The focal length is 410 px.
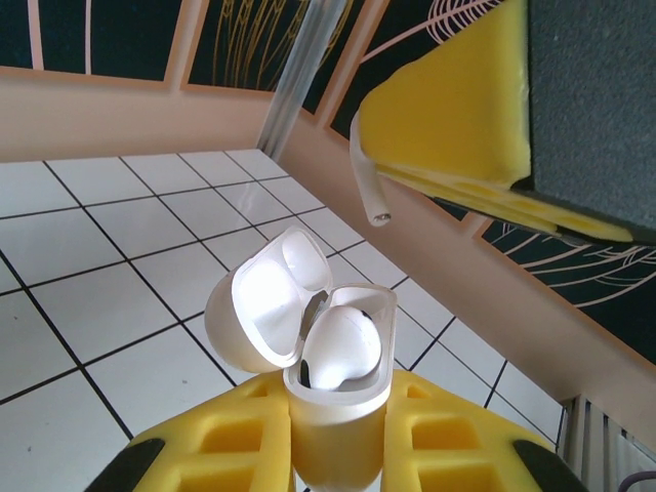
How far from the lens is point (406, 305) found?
62.1 centimetres

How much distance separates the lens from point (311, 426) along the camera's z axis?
73 millimetres

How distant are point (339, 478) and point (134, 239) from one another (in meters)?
0.464

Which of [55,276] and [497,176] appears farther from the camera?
[55,276]

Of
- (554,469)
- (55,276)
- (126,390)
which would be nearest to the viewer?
(554,469)

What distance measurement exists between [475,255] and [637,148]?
0.652 metres

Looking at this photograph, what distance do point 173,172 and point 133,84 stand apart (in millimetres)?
132

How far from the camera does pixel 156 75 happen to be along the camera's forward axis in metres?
0.572

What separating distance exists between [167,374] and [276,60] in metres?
0.586

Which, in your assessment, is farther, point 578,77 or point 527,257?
point 527,257

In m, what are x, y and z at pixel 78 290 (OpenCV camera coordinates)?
(-0.241, 0.041, 0.392)

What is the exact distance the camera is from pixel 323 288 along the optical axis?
0.110 meters

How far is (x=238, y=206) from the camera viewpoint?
0.631 metres

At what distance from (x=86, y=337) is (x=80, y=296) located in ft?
0.161

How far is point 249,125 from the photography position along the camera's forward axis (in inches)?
31.25

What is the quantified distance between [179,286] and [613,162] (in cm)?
44.1

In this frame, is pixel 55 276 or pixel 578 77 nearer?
pixel 578 77

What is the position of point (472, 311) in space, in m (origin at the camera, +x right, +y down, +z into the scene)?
(0.257, 0.110, 0.711)

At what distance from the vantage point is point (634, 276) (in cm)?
57.2

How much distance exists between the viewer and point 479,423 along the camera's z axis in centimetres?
6.7

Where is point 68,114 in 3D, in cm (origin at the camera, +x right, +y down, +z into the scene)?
(-32.9, -17.1, 51.3)

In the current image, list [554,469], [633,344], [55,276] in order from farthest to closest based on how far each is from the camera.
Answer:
[633,344]
[55,276]
[554,469]

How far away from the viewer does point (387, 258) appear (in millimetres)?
778
